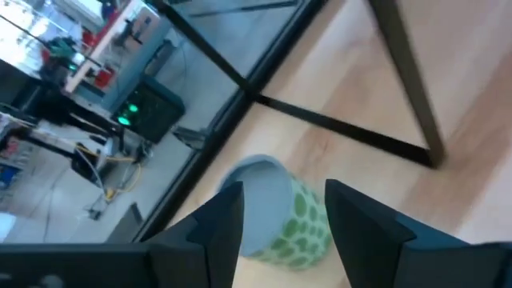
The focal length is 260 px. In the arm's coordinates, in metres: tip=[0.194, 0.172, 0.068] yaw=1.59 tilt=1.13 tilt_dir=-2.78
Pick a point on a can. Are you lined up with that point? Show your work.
Can: at (280, 215)
Spot straight below the gripper: (356, 246)
Gap right in the image: about -0.021 m
Gap up in the image: about 0.006 m
Image right, in the arm's axes = (cos(yaw), sin(yaw)) = (cos(1.59), sin(1.59)) = (-0.019, 1.000)
Image up, in the arm's axes = (-sin(yaw), cos(yaw)) = (-1.000, -0.019)
Move = gap right * image right + gap up * image up = -0.021 * (-0.019, 1.000) + 0.006 * (-1.000, -0.019) = (-0.006, -0.021) m
Goal = tip + move = (0.194, 0.172) + (-0.006, -0.021) = (0.188, 0.151) m
Length of the move = sqrt((-0.006)^2 + (-0.021)^2) = 0.022 m
Lined up (within 0.02 m)? 0.022 >= 0.02, so no
